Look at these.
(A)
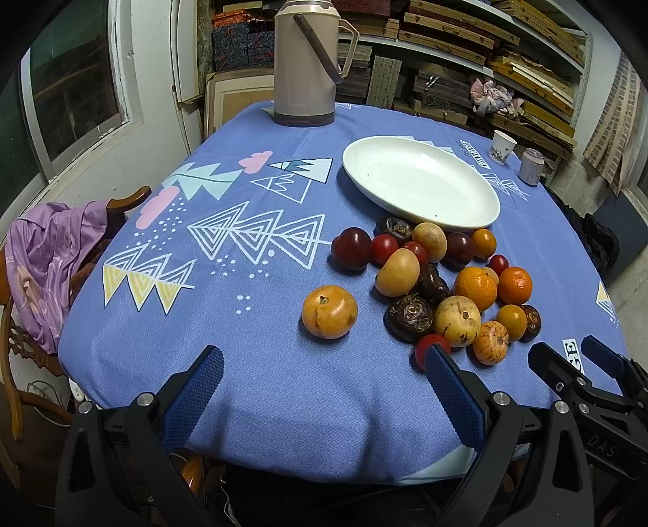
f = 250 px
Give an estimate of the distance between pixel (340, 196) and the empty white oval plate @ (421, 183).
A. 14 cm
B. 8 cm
A
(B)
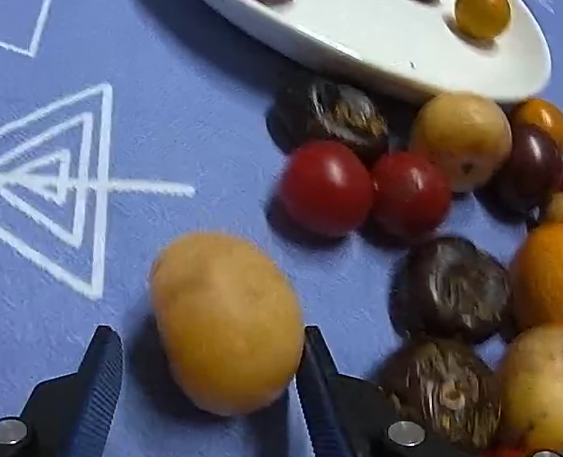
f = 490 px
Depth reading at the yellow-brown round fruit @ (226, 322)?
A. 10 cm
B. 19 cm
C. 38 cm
A
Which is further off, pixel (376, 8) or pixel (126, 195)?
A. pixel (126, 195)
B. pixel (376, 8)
B
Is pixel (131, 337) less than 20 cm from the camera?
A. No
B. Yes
B
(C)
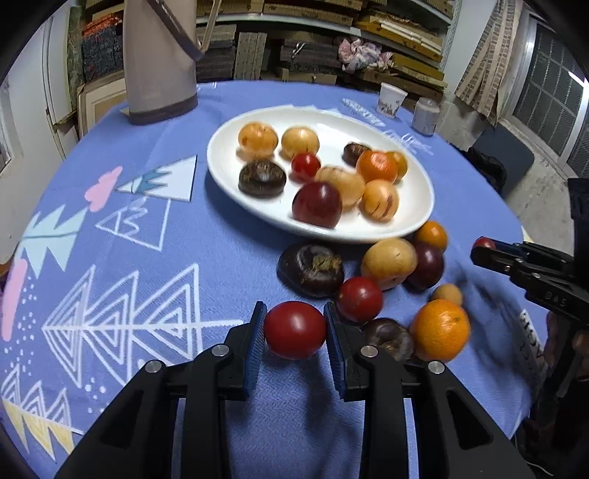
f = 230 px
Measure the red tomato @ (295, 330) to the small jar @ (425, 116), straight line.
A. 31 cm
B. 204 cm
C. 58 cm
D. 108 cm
C
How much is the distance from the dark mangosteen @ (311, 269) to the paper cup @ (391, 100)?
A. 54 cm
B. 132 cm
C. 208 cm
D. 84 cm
A
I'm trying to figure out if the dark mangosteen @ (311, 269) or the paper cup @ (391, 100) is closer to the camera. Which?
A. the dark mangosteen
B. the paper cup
A
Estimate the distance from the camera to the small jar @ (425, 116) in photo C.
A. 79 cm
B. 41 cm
B
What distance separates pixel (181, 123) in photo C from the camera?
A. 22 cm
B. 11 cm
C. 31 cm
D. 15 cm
C
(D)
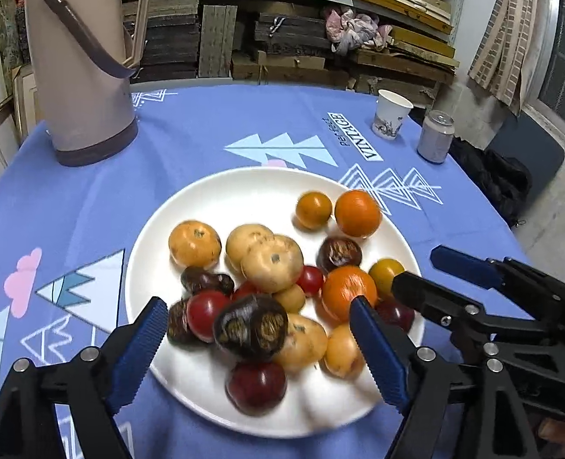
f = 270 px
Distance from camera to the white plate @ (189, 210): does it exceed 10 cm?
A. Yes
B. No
A
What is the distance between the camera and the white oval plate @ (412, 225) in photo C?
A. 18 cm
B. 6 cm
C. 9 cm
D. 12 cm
A
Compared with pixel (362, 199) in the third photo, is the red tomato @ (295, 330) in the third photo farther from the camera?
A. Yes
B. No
B
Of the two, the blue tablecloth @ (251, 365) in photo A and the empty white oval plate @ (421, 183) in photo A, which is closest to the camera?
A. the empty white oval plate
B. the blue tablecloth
B
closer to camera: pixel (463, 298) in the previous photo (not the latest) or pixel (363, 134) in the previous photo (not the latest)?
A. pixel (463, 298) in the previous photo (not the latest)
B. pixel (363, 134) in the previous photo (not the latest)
A
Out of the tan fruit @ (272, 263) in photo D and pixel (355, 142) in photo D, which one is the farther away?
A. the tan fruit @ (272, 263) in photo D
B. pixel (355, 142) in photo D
B
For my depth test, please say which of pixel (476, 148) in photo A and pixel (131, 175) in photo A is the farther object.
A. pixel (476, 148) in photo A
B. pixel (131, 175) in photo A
B
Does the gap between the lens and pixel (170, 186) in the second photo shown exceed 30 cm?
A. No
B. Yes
A
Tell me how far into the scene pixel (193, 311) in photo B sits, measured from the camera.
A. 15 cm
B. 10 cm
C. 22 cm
B
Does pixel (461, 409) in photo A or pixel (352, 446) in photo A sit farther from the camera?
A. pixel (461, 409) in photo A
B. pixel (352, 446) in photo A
B
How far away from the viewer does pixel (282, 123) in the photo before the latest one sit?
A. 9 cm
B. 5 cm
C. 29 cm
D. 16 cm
C
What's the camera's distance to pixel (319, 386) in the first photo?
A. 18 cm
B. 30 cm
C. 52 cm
A
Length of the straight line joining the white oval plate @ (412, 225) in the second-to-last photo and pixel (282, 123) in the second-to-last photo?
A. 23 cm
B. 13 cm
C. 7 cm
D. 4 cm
A
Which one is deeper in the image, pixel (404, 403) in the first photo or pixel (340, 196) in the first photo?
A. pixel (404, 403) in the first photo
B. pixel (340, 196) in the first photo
B
